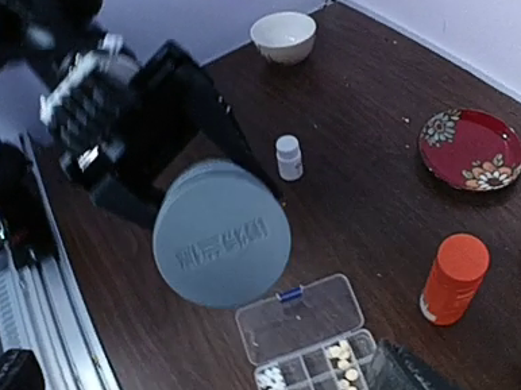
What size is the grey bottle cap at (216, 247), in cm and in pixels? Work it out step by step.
Physical size ≈ 5.3 cm
Endpoints: (190, 301), (253, 175)
Apparent size = √((253 − 190)² + (301 − 175)²) = 141 px
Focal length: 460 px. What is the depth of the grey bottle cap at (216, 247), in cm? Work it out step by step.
Depth = focal length × physical size / apparent size = 460 × 5.3 / 141 = 17.3 cm
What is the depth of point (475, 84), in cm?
66.4
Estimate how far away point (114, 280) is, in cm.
56.4
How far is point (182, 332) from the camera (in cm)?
49.0
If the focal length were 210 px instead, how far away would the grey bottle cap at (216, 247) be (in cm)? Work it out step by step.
Depth = focal length × physical size / apparent size = 210 × 5.3 / 141 = 7.9 cm
